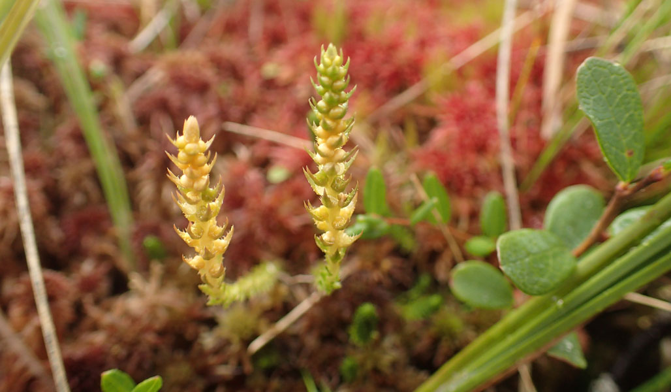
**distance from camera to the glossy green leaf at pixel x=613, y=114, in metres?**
0.069m

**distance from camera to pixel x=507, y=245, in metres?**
0.072m

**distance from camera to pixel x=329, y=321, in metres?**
0.099m

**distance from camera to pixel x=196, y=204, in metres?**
0.060m

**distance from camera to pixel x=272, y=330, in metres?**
0.094m

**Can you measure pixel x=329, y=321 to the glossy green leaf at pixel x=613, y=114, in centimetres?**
5.2cm

